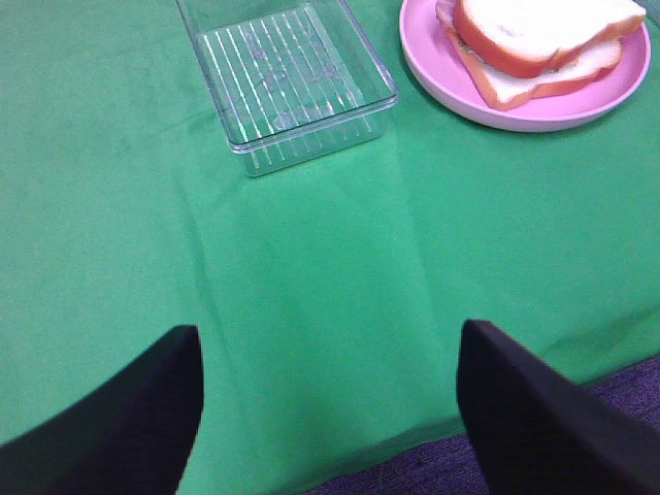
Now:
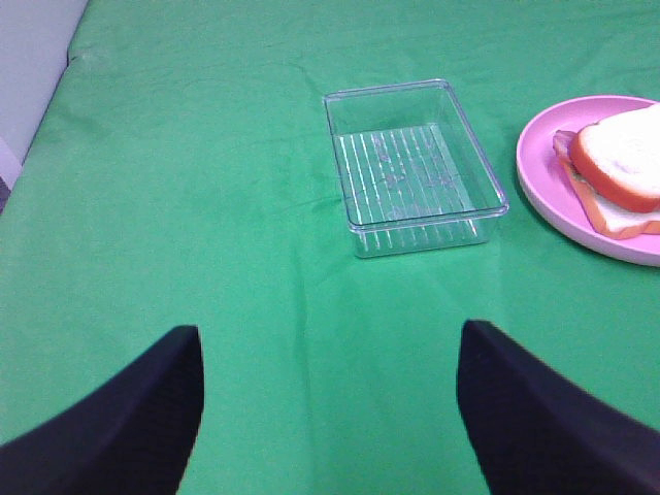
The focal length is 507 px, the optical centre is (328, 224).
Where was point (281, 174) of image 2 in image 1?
[142, 92]
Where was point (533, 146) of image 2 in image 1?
[416, 17]
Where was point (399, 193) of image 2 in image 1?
[282, 94]
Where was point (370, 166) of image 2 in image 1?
[245, 67]
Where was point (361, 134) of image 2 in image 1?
[227, 28]
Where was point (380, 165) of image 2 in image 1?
[255, 64]
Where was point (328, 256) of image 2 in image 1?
[216, 181]
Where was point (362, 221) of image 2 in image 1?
[247, 136]
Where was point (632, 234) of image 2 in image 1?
[522, 101]
